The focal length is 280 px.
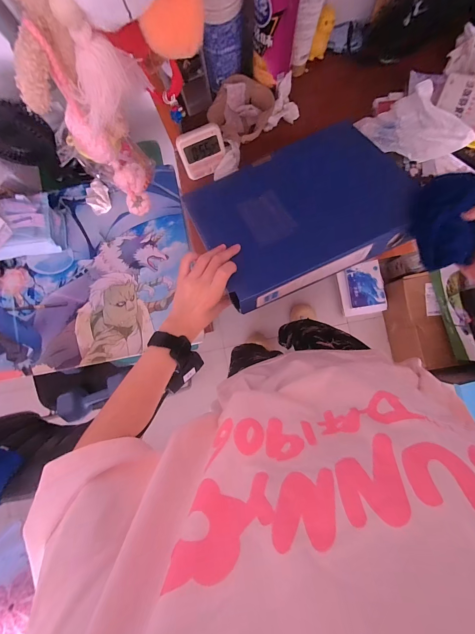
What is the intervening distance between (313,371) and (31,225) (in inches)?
24.29

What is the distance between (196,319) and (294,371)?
153mm

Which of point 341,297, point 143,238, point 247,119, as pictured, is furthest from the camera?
point 341,297

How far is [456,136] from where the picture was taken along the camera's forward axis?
1.516 feet

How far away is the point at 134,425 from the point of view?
0.352m

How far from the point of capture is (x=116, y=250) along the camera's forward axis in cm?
63.2

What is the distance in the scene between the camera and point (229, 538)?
0.182 meters

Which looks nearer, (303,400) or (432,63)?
(303,400)

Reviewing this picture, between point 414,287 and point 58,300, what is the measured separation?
1.227 metres

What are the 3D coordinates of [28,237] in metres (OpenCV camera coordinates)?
(-0.430, -0.163, 0.585)

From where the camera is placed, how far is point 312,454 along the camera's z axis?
236 mm

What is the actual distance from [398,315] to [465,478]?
1172mm

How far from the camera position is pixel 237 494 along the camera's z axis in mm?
211

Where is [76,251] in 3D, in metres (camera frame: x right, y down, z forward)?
(-0.361, -0.147, 0.636)

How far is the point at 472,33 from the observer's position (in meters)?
0.505

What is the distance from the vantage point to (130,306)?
2.049 ft

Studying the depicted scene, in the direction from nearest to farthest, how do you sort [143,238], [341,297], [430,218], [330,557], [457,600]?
[457,600]
[330,557]
[430,218]
[143,238]
[341,297]

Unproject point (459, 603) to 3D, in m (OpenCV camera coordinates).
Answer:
(0.101, 0.130, 0.129)

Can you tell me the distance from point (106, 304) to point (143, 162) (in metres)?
0.311

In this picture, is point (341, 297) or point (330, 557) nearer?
point (330, 557)

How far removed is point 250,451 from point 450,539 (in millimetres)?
144

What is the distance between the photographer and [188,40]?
0.187 m

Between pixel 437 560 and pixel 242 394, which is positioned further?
pixel 242 394
